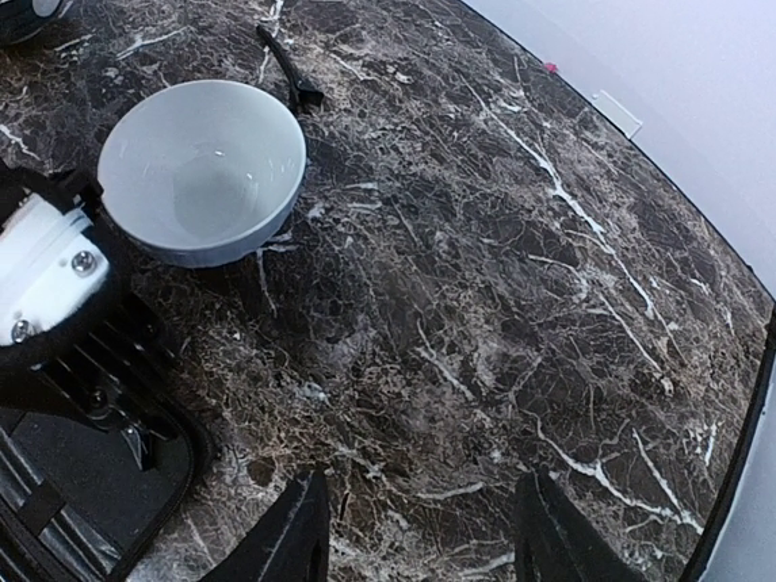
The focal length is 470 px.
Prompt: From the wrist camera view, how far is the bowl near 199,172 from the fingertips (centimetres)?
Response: approximately 25.2 centimetres

